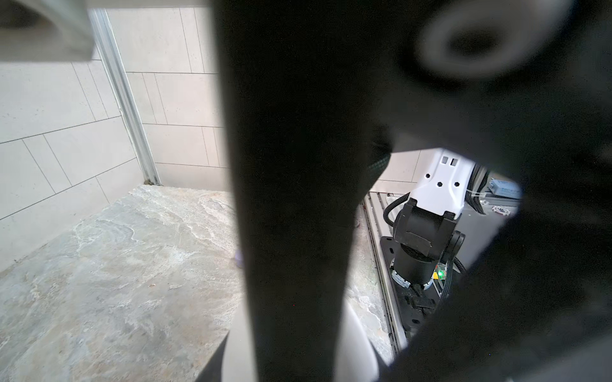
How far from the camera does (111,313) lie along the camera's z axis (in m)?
0.34

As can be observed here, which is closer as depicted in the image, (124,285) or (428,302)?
(428,302)

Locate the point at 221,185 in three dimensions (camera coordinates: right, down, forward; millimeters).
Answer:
(-265, -58, 758)

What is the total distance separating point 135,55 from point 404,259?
80.9 centimetres

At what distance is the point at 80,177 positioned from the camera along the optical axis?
554 millimetres

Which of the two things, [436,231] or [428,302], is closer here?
[436,231]

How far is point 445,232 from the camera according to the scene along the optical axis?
1.006 ft

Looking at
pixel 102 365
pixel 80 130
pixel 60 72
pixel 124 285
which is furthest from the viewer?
pixel 80 130

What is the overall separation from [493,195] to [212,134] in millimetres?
884

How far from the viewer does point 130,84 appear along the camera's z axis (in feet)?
2.03

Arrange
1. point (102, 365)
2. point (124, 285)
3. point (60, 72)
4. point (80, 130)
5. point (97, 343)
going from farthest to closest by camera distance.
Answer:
point (80, 130) > point (60, 72) > point (124, 285) > point (97, 343) > point (102, 365)

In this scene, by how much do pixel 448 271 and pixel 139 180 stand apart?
88.8cm

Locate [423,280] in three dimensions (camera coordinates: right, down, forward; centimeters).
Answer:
(22.1, 12.5, 36.7)

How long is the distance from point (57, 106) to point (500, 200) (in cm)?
118.0

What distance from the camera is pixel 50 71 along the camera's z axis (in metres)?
0.47

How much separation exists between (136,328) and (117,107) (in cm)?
60.7

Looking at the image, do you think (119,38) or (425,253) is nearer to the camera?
(425,253)

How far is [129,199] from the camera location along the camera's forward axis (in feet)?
2.07

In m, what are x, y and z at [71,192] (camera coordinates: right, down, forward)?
(-0.564, -0.027, 0.538)

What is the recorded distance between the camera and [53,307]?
0.35m

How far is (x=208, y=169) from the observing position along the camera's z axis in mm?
728

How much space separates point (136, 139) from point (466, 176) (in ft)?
2.80

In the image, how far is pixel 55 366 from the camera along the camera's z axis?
28.1cm
